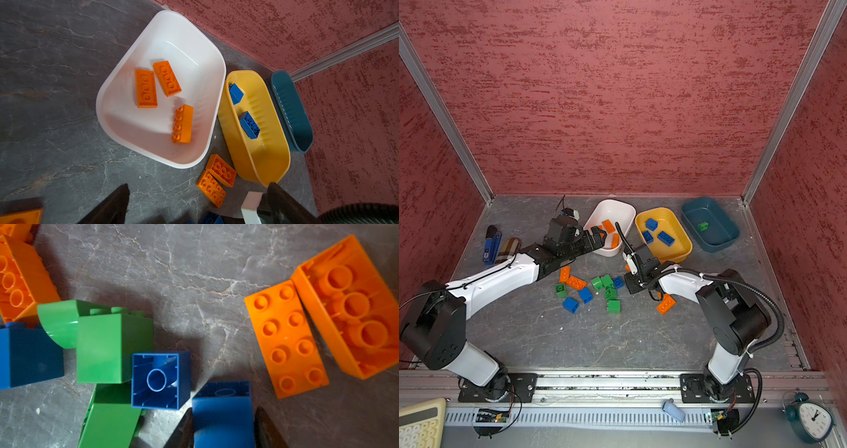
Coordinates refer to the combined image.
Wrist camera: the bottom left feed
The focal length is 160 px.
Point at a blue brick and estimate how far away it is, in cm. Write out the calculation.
Pixel: (222, 434)
Edge pixels: (193, 428), (253, 427)
Apparent size = sqrt((253 - 193)^2 + (428 - 427)^2) = 60 px
Real size ≈ 3.0 cm
Distance from the camera = focal length * real size / apparent size = 160 * 3.0 / 60 = 8.0 cm
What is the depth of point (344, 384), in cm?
10.1
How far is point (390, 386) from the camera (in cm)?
9.7
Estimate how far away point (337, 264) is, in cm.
8.8
